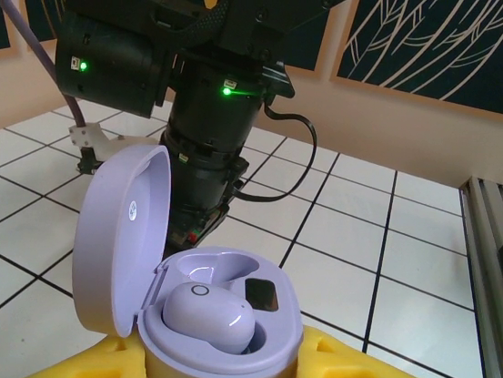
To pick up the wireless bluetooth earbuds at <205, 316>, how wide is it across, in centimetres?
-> 1.3 centimetres
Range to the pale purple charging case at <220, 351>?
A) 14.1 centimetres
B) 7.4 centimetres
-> B
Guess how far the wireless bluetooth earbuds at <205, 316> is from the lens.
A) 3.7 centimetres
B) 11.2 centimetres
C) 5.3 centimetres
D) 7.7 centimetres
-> D
